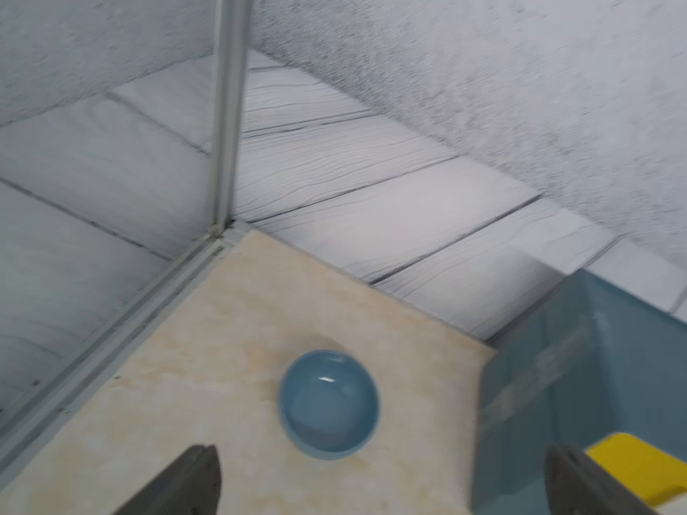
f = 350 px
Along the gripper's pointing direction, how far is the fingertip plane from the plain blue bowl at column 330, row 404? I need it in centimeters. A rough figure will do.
23 cm
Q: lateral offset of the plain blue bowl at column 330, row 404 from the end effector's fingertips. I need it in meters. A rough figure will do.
0.04 m left
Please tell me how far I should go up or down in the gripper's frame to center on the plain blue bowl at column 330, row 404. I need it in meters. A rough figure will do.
0.26 m down
